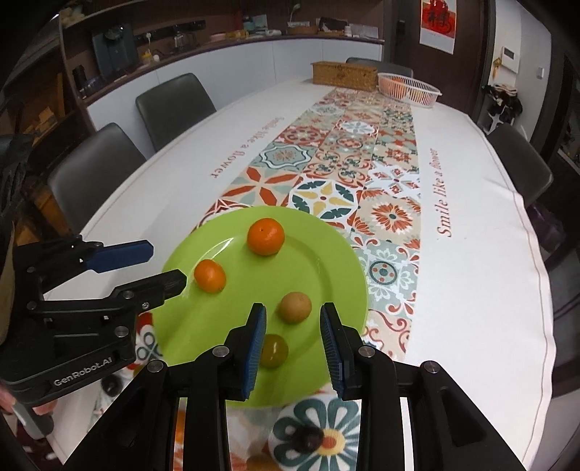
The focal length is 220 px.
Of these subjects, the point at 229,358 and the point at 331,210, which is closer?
the point at 229,358

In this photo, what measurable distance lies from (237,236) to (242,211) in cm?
3.3

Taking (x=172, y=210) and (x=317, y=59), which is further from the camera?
(x=317, y=59)

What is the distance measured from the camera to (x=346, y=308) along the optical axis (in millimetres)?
197

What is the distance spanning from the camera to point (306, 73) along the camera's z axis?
1.439 meters

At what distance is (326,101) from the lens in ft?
1.922

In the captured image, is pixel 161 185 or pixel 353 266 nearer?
pixel 353 266

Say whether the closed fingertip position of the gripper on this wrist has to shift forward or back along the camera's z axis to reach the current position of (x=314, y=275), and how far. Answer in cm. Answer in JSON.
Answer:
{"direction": "forward", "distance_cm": 10.1}

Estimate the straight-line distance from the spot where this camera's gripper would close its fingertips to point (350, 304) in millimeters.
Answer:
88

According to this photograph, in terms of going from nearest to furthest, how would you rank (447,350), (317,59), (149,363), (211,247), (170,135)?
1. (149,363)
2. (447,350)
3. (211,247)
4. (170,135)
5. (317,59)

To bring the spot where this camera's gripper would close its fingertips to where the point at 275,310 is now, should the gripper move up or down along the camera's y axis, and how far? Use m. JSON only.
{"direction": "down", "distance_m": 0.023}

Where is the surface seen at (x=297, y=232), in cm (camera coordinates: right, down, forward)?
(0.5, -1.9, 25.4)

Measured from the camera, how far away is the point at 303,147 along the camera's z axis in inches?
15.76

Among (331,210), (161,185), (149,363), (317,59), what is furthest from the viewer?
(317,59)

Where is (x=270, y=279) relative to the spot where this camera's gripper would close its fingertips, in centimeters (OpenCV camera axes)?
(-2.5, -0.5, 10.4)

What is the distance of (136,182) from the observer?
1.290ft

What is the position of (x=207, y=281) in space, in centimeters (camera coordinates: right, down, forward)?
(-8.7, 3.2, 21.3)

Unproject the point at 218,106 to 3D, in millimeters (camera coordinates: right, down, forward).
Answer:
(-464, -889, 1124)

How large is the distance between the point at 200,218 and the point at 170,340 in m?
0.181

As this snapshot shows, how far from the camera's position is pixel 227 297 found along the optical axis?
22.4cm

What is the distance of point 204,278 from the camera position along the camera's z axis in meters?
0.212

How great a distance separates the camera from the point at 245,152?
403mm

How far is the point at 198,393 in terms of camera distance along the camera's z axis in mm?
54

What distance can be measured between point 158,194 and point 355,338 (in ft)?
1.345

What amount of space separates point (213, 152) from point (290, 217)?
0.283m

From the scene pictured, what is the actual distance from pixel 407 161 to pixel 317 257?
0.294 meters

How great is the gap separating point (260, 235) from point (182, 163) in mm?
318
